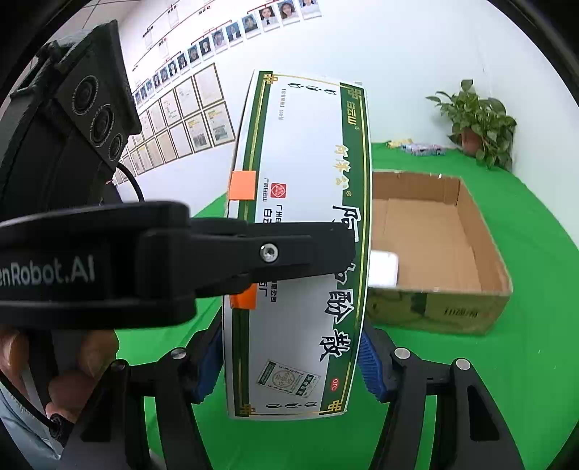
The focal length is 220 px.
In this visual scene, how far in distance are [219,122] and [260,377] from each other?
5.830 feet

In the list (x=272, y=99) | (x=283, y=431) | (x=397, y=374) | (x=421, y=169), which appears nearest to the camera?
(x=397, y=374)

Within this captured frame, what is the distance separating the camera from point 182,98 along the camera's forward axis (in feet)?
4.610

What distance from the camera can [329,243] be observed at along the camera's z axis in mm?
88

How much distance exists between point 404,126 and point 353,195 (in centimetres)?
122.9

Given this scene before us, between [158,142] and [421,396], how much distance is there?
8.401 ft

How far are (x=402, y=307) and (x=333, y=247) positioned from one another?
173 millimetres

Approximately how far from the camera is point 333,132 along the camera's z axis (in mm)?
98

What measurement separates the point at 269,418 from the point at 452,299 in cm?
20.1

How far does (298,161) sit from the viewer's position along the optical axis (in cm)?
9.5

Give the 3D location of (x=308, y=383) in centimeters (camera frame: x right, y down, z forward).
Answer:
(1.0, 6.7, 9.6)

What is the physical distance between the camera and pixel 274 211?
93mm

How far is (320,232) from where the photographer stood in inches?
3.37

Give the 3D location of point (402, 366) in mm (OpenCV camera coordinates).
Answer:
(44, 45, 68)

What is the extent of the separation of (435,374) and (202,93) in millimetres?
1941

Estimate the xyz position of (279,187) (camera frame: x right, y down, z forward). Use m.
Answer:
(-0.004, -0.027, 0.094)

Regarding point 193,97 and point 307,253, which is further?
point 193,97

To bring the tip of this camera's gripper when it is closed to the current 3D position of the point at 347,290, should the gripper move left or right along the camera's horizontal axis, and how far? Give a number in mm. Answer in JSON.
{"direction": "right", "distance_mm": 26}

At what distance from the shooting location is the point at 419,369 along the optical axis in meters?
0.064

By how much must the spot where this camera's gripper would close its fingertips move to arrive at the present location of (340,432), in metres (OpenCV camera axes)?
(0.049, 0.142, 0.028)

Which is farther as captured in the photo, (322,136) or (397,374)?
(322,136)

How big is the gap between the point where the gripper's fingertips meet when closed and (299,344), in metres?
0.036

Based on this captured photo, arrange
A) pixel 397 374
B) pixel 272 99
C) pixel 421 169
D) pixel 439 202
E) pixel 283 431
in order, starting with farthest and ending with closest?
pixel 421 169 → pixel 439 202 → pixel 283 431 → pixel 272 99 → pixel 397 374

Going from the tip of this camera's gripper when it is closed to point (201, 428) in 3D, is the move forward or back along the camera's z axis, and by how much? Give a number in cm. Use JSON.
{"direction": "forward", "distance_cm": 4.9}

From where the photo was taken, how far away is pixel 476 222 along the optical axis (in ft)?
0.862

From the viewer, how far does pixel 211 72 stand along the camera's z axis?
1.175 metres
